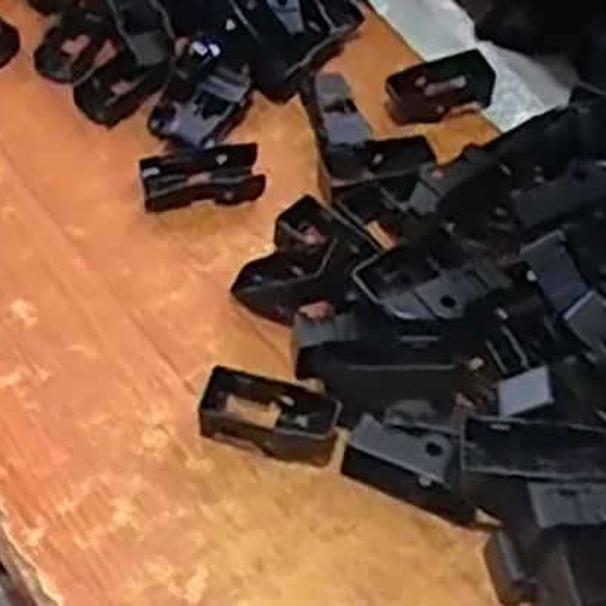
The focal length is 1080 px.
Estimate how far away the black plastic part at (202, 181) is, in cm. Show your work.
Edges: (143, 193), (265, 175)
Physical size: about 5.5 cm
Size in pixels = sqrt((265 - 143)^2 + (193 - 175)^2) = 123 px
Depth = focal length * physical size / size in pixels = 1080 * 5.5 / 123 = 48.3 cm
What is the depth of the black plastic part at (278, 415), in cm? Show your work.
Edges: (201, 395), (337, 437)
Physical size: about 5.3 cm
Size in pixels = sqrt((337 - 201)^2 + (437 - 395)^2) = 142 px
Depth = focal length * physical size / size in pixels = 1080 * 5.3 / 142 = 40.3 cm
